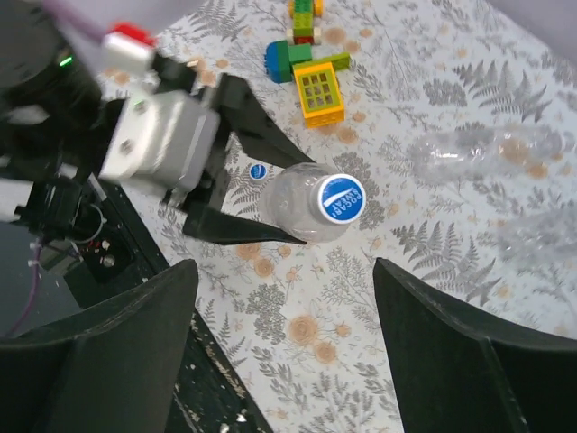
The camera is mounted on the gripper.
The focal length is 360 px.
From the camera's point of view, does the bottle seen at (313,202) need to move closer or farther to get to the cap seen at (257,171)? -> farther
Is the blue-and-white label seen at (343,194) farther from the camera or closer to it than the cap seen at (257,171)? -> closer
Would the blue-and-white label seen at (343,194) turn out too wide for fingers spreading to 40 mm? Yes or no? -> No
